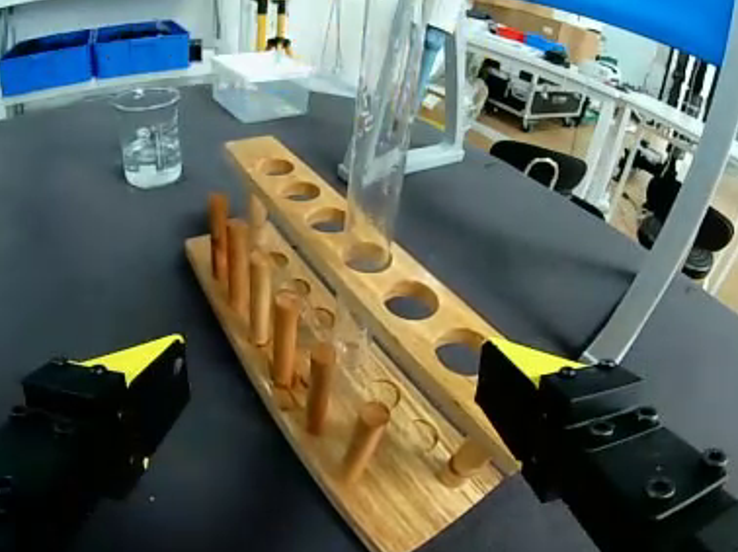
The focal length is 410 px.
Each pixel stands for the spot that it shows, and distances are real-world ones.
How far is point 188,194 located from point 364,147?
259mm

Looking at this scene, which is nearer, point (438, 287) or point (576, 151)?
point (438, 287)

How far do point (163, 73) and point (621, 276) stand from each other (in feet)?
5.62

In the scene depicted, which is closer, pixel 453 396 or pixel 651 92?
pixel 453 396

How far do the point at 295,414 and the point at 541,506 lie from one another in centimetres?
13.5

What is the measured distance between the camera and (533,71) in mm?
1602

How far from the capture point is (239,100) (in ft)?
1.57

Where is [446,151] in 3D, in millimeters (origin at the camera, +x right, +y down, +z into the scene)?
(91, -142, 457)

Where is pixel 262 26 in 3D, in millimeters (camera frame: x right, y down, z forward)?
(-434, -1018, 1430)

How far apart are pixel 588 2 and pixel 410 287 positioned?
226mm

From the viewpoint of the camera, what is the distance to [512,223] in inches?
15.01

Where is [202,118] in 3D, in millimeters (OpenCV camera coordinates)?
(-221, -204, 482)

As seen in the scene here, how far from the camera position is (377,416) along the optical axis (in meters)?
0.13

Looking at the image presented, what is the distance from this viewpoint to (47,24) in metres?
1.29

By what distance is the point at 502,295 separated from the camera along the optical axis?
299 millimetres

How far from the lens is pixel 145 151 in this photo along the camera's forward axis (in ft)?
1.03

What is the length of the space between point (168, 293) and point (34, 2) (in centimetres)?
216.5

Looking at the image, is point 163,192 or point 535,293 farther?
point 163,192

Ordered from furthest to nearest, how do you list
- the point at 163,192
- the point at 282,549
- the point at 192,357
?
the point at 163,192 > the point at 192,357 > the point at 282,549

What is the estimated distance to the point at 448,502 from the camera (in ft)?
0.54

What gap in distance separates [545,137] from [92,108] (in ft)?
10.94

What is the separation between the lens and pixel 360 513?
0.513 ft

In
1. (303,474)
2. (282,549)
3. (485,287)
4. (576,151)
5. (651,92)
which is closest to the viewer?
(282,549)
